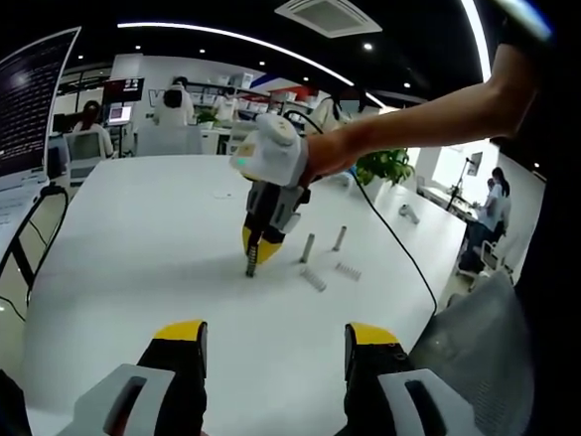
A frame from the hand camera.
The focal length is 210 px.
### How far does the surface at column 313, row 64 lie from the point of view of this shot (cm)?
388.3

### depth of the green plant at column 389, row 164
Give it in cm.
83.2

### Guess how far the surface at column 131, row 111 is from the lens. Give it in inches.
85.8

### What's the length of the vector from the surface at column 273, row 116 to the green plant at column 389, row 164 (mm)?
788

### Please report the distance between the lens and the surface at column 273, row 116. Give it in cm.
20.2

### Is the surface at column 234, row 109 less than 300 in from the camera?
yes

